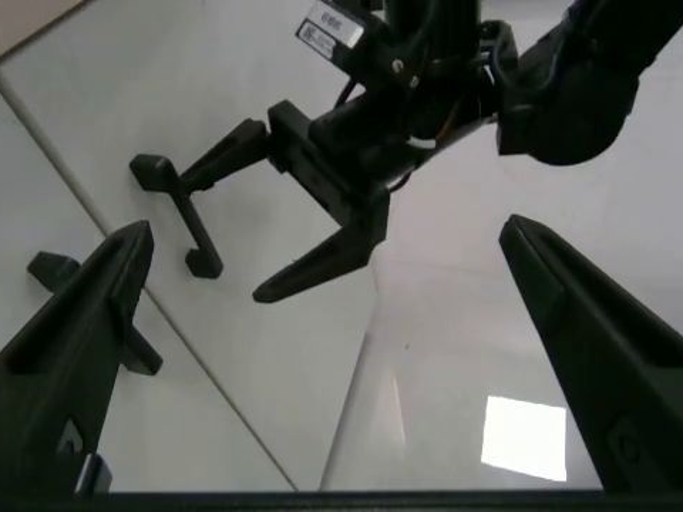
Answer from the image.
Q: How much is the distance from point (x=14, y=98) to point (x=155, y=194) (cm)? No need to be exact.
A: 11 cm
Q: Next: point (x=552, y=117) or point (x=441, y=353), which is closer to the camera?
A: point (x=552, y=117)
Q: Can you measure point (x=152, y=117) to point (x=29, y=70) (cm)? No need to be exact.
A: 9 cm
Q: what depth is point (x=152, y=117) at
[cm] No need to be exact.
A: 30 cm
